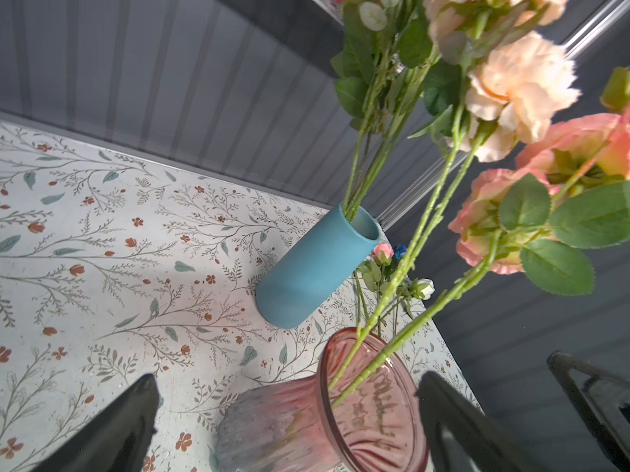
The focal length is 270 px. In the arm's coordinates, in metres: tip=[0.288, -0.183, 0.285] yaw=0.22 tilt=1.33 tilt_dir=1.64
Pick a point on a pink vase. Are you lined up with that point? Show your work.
Pink vase: pixel (281, 431)
Where the gripper would land if lowered straight down: below the image
Error right in the image ≈ 0.085 m
Error up in the image ≈ 0.024 m
Image right, in the arm's axes = (cos(yaw), sin(yaw)) = (cos(0.22), sin(0.22)) = (0.976, 0.218)
Image up, in the arm's axes = (-sin(yaw), cos(yaw)) = (-0.218, 0.976)
Move = error right · image right + error up · image up = 0.085 · (0.976, 0.218) + 0.024 · (-0.218, 0.976) = (0.078, 0.042) m
Target = tip + move = (0.288, -0.183) + (0.078, 0.042) = (0.366, -0.141) m
Distance to move = √(0.078² + 0.042²) = 0.089 m
Lined up (within 0.02 m)? 0.089 ≥ 0.02, so no
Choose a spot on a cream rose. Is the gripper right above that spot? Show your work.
Cream rose: pixel (520, 91)
Where the gripper would land if lowered straight down: below the image
Error right in the image ≈ 0.097 m
Error up in the image ≈ 0.142 m
Image right, in the arm's axes = (cos(yaw), sin(yaw)) = (cos(0.22), sin(0.22)) = (0.976, 0.218)
Image up, in the arm's axes = (-sin(yaw), cos(yaw)) = (-0.218, 0.976)
Move = error right · image right + error up · image up = 0.097 · (0.976, 0.218) + 0.142 · (-0.218, 0.976) = (0.064, 0.160) m
Target = tip + move = (0.288, -0.183) + (0.064, 0.160) = (0.352, -0.023) m
Distance to move = √(0.064² + 0.160²) = 0.172 m
Lined up (within 0.02 m)? 0.172 ≥ 0.02, so no
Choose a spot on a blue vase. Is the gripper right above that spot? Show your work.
Blue vase: pixel (304, 277)
Where the gripper would land if lowered straight down: below the image
Error right in the image ≈ 0.119 m
Error up in the image ≈ 0.197 m
Image right, in the arm's axes = (cos(yaw), sin(yaw)) = (cos(0.22), sin(0.22)) = (0.976, 0.218)
Image up, in the arm's axes = (-sin(yaw), cos(yaw)) = (-0.218, 0.976)
Move = error right · image right + error up · image up = 0.119 · (0.976, 0.218) + 0.197 · (-0.218, 0.976) = (0.073, 0.218) m
Target = tip + move = (0.288, -0.183) + (0.073, 0.218) = (0.361, 0.035) m
Distance to move = √(0.073² + 0.218²) = 0.230 m
Lined up (within 0.02 m)? 0.230 ≥ 0.02, so no
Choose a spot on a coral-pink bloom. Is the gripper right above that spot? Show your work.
Coral-pink bloom: pixel (577, 136)
Where the gripper would land if lowered straight down: below the image
Error right in the image ≈ 0.157 m
Error up in the image ≈ 0.140 m
Image right, in the arm's axes = (cos(yaw), sin(yaw)) = (cos(0.22), sin(0.22)) = (0.976, 0.218)
Image up, in the arm's axes = (-sin(yaw), cos(yaw)) = (-0.218, 0.976)
Move = error right · image right + error up · image up = 0.157 · (0.976, 0.218) + 0.140 · (-0.218, 0.976) = (0.123, 0.171) m
Target = tip + move = (0.288, -0.183) + (0.123, 0.171) = (0.411, -0.012) m
Distance to move = √(0.123² + 0.171²) = 0.211 m
Lined up (within 0.02 m)? 0.211 ≥ 0.02, so no
